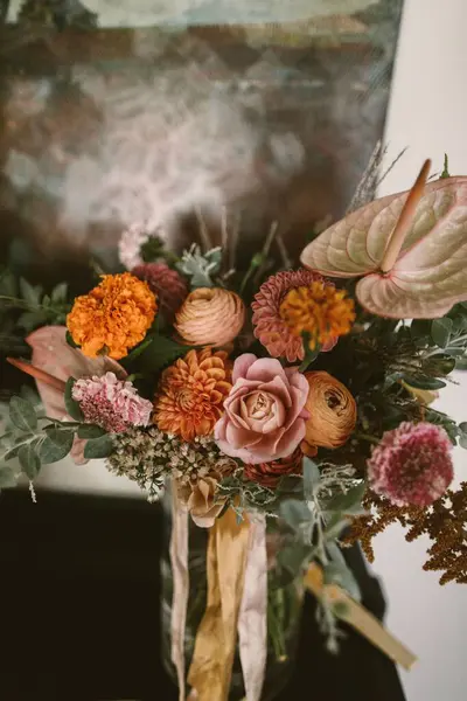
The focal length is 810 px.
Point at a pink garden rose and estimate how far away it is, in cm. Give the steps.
Pixel: (263, 411)
Endpoints: (249, 463), (276, 360)
Apparent size = √((276 − 249)² + (463 − 360)²) = 106 px
Real size ≈ 8.8 cm
Depth = focal length × real size ÷ apparent size = 810 × 8.8 ÷ 106 = 67.2 cm
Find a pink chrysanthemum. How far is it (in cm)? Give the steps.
Pixel: (273, 318)
Endpoints: (278, 356), (285, 271)
Apparent size = √((285 − 278)² + (356 − 271)²) = 85 px
Real size ≈ 7.2 cm
Depth = focal length × real size ÷ apparent size = 810 × 7.2 ÷ 85 = 68.6 cm
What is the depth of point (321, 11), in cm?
85.4
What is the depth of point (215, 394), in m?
0.701
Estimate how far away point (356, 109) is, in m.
0.887
